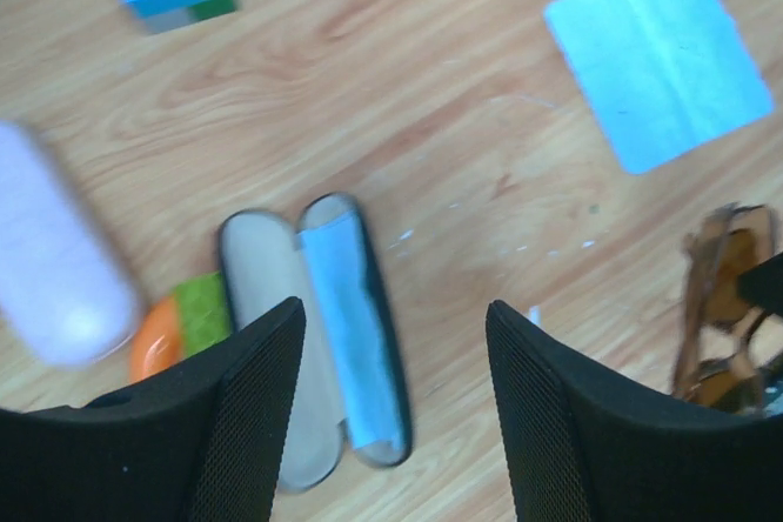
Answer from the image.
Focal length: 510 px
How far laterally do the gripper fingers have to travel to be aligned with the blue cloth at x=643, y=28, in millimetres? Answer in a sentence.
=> The side offset from the fingertips to the blue cloth at x=643, y=28 works out to 181 mm to the right.
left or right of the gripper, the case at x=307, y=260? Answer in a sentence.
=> From the hand's current position, the case at x=307, y=260 is to the left.
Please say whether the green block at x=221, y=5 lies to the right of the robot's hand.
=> no
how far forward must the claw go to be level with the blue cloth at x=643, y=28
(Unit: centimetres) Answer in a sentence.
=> Ignoring sideways offset, the blue cloth at x=643, y=28 is ahead of the fingertips along the gripper's axis by 28.7 cm.
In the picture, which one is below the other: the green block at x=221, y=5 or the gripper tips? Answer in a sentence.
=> In the picture, the gripper tips are below the green block at x=221, y=5.
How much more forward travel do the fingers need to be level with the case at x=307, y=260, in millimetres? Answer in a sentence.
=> The fingertips would draw level with the case at x=307, y=260 after a forward move of 114 mm.
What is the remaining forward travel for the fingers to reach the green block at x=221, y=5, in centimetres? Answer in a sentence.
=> Projected onto the approach axis, the distance from the fingertips to the green block at x=221, y=5 comes to 25.8 cm.
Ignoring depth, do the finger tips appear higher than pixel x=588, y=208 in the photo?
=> No.
